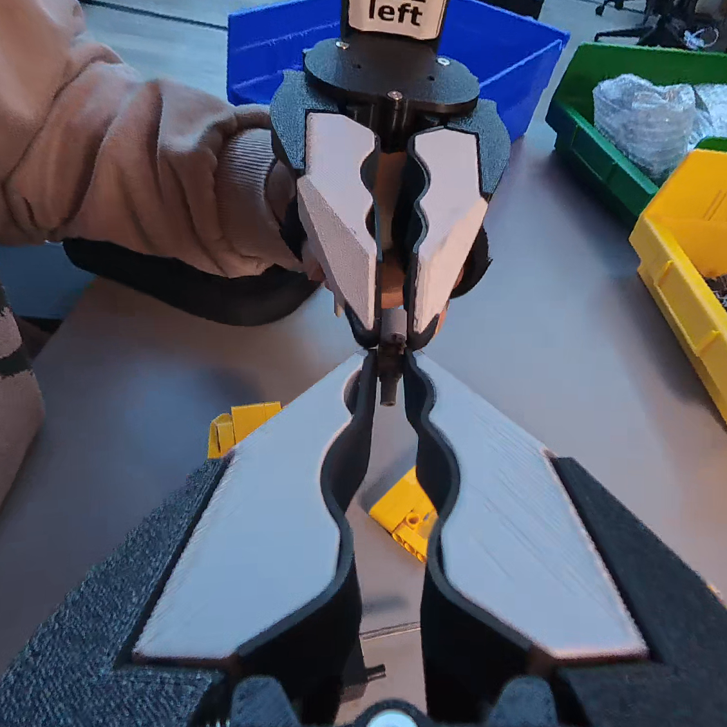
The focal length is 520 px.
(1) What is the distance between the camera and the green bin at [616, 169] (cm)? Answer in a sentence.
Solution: The green bin at [616, 169] sits 48.5 centimeters from the camera.
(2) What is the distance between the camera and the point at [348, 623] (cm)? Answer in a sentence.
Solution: The point at [348, 623] sits 7.1 centimeters from the camera.
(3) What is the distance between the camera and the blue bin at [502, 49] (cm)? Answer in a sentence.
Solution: The blue bin at [502, 49] sits 60.4 centimeters from the camera.
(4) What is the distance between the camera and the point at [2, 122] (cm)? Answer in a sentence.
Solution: The point at [2, 122] sits 29.9 centimeters from the camera.
